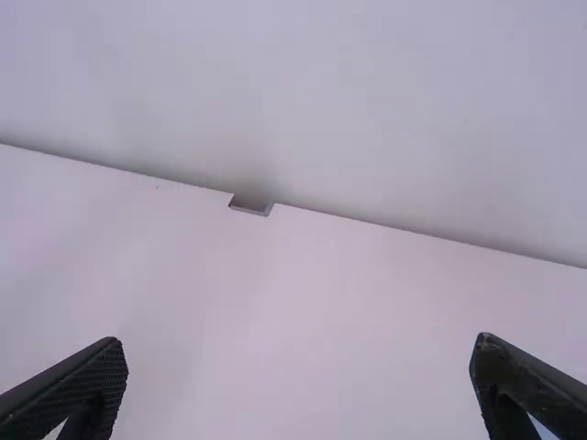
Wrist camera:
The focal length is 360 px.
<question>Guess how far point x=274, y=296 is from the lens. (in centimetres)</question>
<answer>Roughly 43.6 cm.</answer>
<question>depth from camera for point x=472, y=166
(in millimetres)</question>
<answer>It's about 428 mm away.</answer>
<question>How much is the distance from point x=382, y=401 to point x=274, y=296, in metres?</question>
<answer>The distance is about 0.164 m.</answer>
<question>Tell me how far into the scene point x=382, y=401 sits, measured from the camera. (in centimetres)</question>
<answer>Approximately 35.5 cm.</answer>
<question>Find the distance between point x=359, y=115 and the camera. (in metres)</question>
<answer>Its depth is about 0.426 m.</answer>
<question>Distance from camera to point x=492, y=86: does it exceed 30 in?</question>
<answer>No</answer>
